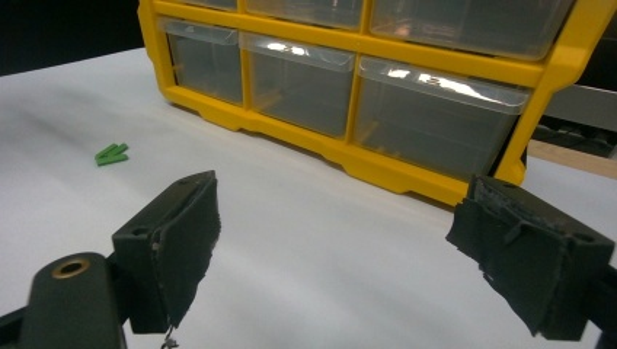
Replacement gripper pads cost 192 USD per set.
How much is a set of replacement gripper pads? 192 USD
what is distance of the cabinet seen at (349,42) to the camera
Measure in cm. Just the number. 24.0
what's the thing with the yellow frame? a small-parts drawer organizer
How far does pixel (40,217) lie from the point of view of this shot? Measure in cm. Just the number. 23.3
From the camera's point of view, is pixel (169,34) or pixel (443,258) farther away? pixel (169,34)
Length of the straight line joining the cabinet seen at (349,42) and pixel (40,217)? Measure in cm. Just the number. 26.6
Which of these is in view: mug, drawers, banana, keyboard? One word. drawers
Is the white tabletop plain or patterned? plain, no pattern
